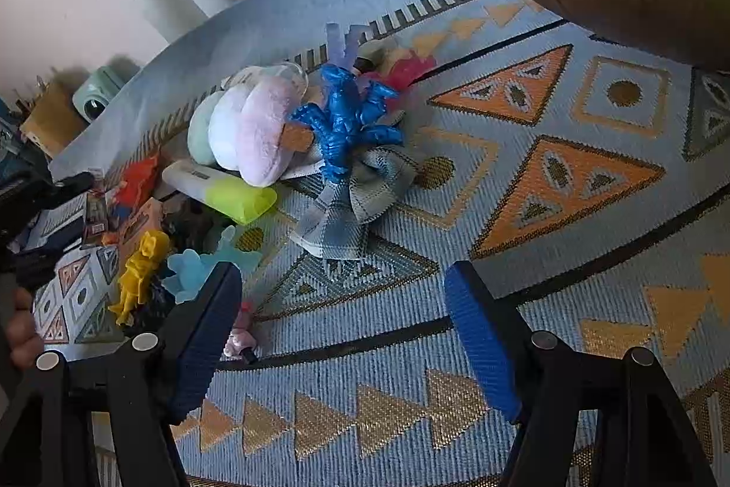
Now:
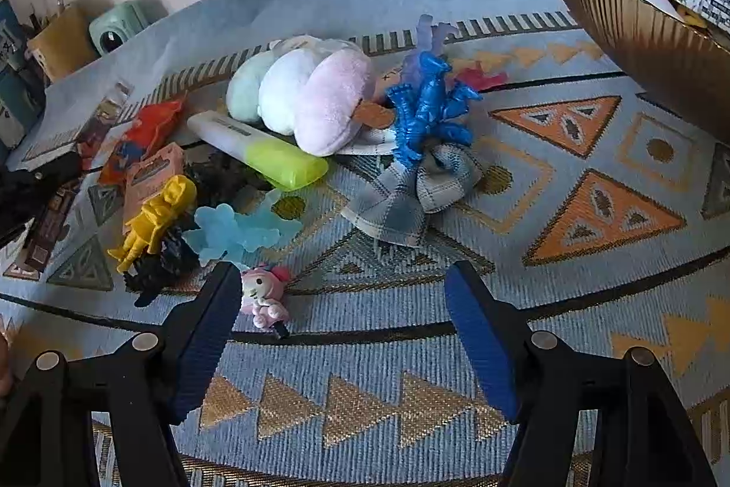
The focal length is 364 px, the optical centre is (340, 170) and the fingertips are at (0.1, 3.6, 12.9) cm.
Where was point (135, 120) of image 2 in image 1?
[122, 181]
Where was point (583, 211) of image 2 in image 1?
[535, 185]
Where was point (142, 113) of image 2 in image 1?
[127, 173]
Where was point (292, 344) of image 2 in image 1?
[263, 367]
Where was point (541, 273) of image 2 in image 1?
[491, 265]
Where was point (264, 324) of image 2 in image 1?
[232, 353]
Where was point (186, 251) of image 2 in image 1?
[168, 296]
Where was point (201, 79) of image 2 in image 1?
[170, 131]
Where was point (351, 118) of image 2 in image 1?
[279, 145]
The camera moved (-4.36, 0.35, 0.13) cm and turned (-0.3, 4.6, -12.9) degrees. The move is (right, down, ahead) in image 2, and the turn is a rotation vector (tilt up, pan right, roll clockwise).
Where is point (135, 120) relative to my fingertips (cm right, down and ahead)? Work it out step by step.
In image 1: (122, 181)
Lens distortion: too large to triangulate
Depth ≈ 25.0 cm
Right of the camera ≈ -15.9 cm
Down from the camera ≈ -3.9 cm
Offset = (right, down, depth) - fingertips = (-15.9, -3.9, 25.0) - (0.1, 3.6, 12.9) = (-16.0, -7.5, 12.1) cm
Between the fingers? no
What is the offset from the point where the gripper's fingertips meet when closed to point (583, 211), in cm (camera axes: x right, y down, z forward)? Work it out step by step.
In image 1: (535, 185)
Lens distortion: too large to triangulate
Depth ≈ 13.4 cm
Right of the camera ≈ 10.7 cm
Down from the camera ≈ 1.8 cm
Offset = (right, down, depth) - fingertips = (10.7, 1.8, 13.4) - (0.1, 3.6, 12.9) = (10.6, -1.8, 0.5) cm
Between the fingers? no
